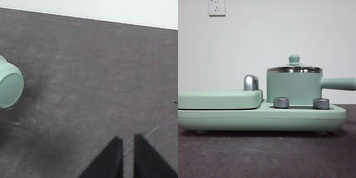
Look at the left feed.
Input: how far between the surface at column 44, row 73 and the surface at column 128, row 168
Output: Approx. 21.1 centimetres
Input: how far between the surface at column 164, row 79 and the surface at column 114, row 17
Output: Approx. 25.1 centimetres
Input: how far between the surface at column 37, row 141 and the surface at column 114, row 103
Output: Approx. 11.7 centimetres
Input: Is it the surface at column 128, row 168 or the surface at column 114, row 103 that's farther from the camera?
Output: The surface at column 114, row 103
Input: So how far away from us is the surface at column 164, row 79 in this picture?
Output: Approx. 52.6 centimetres
